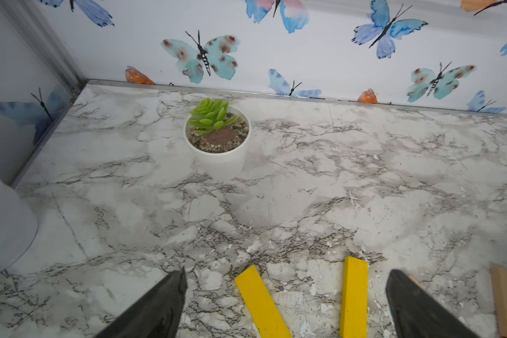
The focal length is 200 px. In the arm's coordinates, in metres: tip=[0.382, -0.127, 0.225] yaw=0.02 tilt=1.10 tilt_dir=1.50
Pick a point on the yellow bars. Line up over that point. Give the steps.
Yellow bars: pixel (261, 305)
Where the gripper would land: (255, 302)
Offset right in the picture ~ 0.007 m
Offset up in the picture ~ -0.002 m
Picture right, in the arm's axes = (cos(yaw), sin(yaw)) = (cos(0.02), sin(0.02)) = (1.000, 0.020)
Picture up, in the arm's axes = (-sin(yaw), cos(yaw)) = (-0.020, 1.000)
Move = offset right * picture right + offset up * picture up = 0.007 * (1.000, 0.020) + (-0.002) * (-0.020, 1.000) = (0.007, -0.002) m
Goal = tip + move = (0.382, -0.127) + (0.007, -0.002) = (0.389, -0.129) m
Length of the move = sqrt(0.007**2 + (-0.002)**2) = 0.007 m
Already lined up (within 0.02 m)? 0.007 < 0.02, so yes
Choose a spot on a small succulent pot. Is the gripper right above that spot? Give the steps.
Small succulent pot: pixel (219, 137)
Where the gripper would land: (255, 302)
Offset right in the picture ~ -0.065 m
Offset up in the picture ~ 0.176 m
Picture right, in the arm's axes = (cos(yaw), sin(yaw)) = (cos(0.02), sin(0.02)) = (1.000, 0.020)
Picture up, in the arm's axes = (-sin(yaw), cos(yaw)) = (-0.020, 1.000)
Move = offset right * picture right + offset up * picture up = -0.065 * (1.000, 0.020) + 0.176 * (-0.020, 1.000) = (-0.069, 0.175) m
Goal = tip + move = (0.382, -0.127) + (-0.069, 0.175) = (0.313, 0.048) m
Length of the move = sqrt((-0.069)**2 + 0.175**2) = 0.188 m
Lined up (within 0.02 m)? 0.188 >= 0.02, so no
